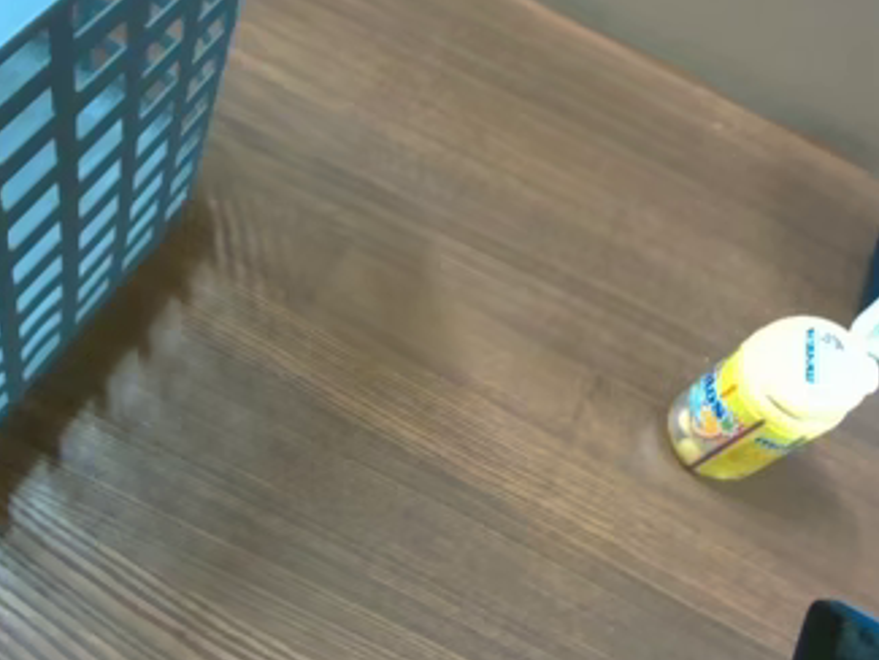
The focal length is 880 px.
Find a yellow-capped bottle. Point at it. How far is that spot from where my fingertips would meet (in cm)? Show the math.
Where the fingertips would meet: at (346, 653), depth ≈ 9.5 cm
Yellow-capped bottle: at (796, 380), depth ≈ 41.0 cm
Ahead = object depth − fingertip depth = 41.0 − 9.5 = 31.5 cm
Right of the fingertips ≈ 20.8 cm
Down from the fingertips ≈ -1.6 cm
Distance = √(ahead² + right² + down²) = √(31.5² + 20.8² + (-1.6)²) = 37.8 cm
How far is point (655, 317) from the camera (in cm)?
53.9
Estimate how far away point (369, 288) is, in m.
0.508
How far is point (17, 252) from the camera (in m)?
0.297
